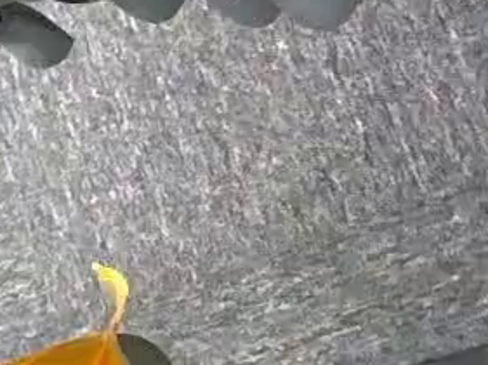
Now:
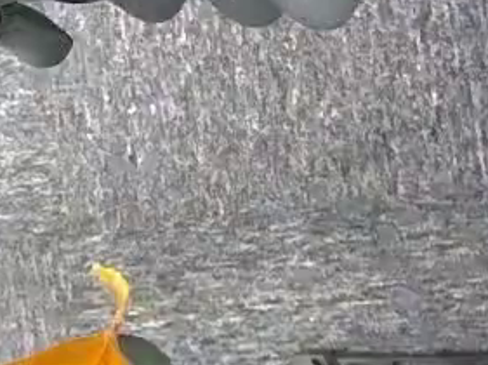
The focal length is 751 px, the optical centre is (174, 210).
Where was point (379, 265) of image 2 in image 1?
[349, 292]
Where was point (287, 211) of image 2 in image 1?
[253, 261]
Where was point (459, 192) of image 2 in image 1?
[402, 206]
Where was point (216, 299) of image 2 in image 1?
[207, 362]
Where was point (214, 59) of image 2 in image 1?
[158, 137]
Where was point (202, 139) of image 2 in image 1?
[162, 213]
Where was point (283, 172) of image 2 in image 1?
[242, 226]
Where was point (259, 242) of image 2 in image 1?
[234, 297]
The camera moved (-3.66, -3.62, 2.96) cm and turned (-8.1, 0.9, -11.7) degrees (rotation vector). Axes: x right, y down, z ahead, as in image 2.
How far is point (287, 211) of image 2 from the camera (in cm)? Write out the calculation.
In image 1: (253, 261)
Lens distortion: small
Without the rotation = (253, 261) rotated by (8.1, -0.9, 11.7) degrees = (240, 169)
Shift in x = 240 - 287 = -47 px
Pixels from centre = 240 - 174 = 66 px
Depth = (focal length * move right - pixels from centre * move ahead) / shift = (751 * (-3.66) - 66 * 2.96) / (-47) = (-2748.66 - 195.36) / (-47) = -2944.02 / (-47) = 62.6 cm
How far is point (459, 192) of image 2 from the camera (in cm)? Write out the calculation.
In image 1: (402, 206)
Lens distortion: small
Without the rotation = (402, 206) rotated by (8.1, -0.9, 11.7) degrees = (398, 146)
Shift in x = 398 - 459 = -61 px
Pixels from centre = 398 - 174 = 224 px
Depth = (focal length * move right - pixels from centre * move ahead) / shift = (751 * (-3.66) - 224 * 2.96) / (-61) = (-2748.66 - 663.04) / (-61) = -3411.7 / (-61) = 55.9 cm
